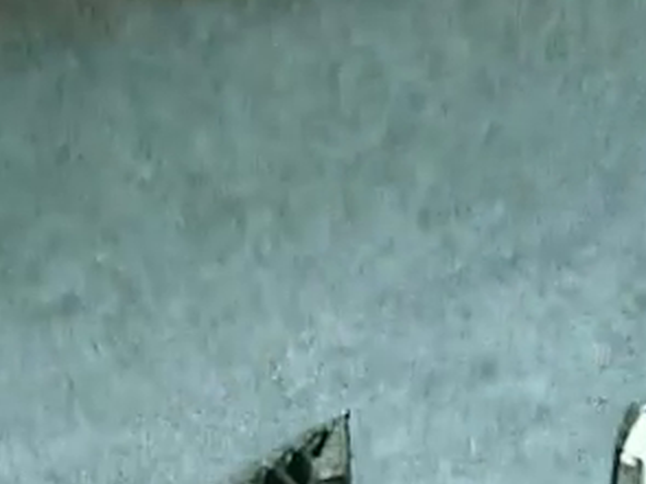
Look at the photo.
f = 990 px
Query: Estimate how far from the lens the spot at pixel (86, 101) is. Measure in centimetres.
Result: about 37.9 centimetres
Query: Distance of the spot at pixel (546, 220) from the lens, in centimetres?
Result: about 33.1 centimetres
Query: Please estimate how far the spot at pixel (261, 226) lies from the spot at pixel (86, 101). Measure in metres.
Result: about 0.085 metres
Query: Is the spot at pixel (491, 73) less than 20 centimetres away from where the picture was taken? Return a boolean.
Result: false
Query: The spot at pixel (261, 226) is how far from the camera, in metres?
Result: about 0.351 metres
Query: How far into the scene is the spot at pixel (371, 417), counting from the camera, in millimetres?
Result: about 323 millimetres
